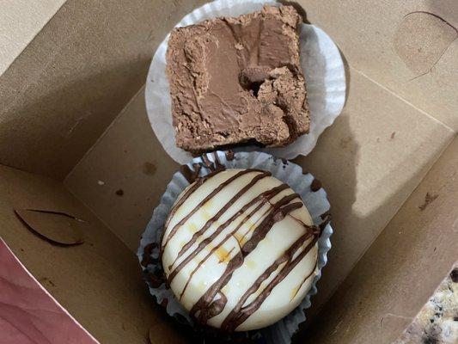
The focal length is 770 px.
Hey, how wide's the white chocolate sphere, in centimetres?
5.2
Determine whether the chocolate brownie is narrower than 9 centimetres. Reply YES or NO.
YES.
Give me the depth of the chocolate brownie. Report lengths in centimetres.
27.7
